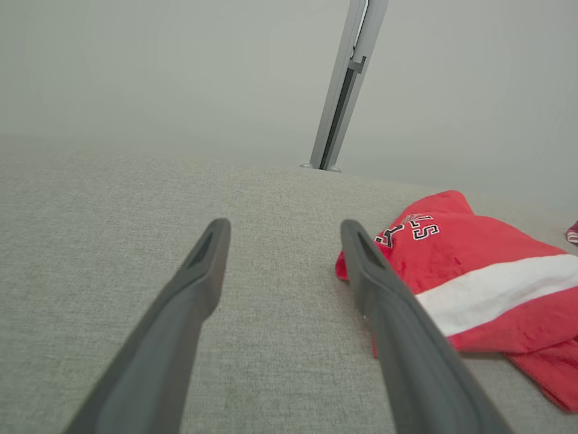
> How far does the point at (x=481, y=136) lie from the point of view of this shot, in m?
0.737
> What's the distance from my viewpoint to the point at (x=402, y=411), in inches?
2.4
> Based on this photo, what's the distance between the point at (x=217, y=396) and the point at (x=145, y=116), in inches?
25.3
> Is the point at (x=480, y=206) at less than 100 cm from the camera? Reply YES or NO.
YES
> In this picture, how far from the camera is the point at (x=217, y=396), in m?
0.162
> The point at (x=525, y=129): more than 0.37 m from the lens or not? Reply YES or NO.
YES
